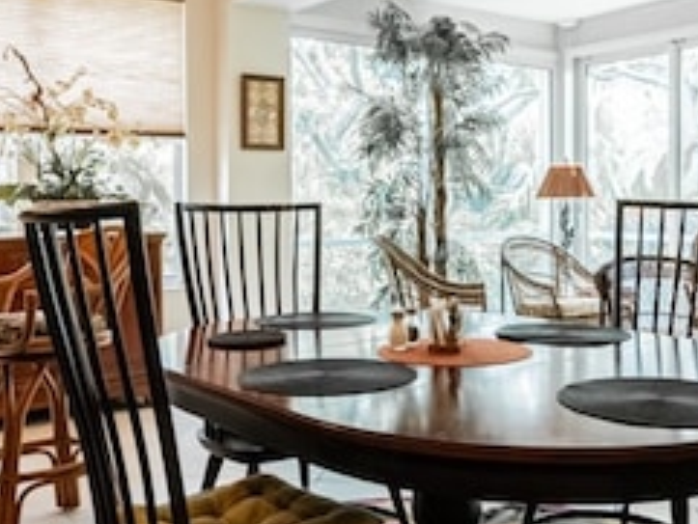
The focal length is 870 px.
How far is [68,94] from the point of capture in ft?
16.1

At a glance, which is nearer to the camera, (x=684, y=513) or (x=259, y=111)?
(x=684, y=513)

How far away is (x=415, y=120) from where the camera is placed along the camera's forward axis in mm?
5608

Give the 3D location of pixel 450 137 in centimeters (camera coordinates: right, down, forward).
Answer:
(68, -82, 565)

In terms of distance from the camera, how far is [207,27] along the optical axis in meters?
5.37

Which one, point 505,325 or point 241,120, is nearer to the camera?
point 505,325

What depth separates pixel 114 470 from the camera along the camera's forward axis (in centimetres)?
168

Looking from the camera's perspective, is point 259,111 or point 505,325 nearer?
point 505,325

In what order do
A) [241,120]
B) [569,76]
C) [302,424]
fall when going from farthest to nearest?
[569,76] → [241,120] → [302,424]

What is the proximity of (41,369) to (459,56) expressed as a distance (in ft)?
11.6

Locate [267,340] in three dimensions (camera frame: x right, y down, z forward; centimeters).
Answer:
(-20, 20, 228)

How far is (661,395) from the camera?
159cm

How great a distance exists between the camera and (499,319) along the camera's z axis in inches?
102

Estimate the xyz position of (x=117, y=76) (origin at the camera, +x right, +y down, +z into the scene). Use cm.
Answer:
(-130, -107, 506)

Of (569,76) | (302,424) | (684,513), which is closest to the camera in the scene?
(302,424)

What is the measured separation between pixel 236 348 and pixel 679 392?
107cm

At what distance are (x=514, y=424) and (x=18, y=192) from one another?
9.45ft

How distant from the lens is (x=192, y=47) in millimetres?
5302

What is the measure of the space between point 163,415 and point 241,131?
402 centimetres

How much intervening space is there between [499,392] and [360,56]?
4.79 m

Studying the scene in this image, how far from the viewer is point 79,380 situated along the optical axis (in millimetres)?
1589

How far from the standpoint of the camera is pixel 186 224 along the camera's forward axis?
10.3 ft

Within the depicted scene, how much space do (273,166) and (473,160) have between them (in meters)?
1.40
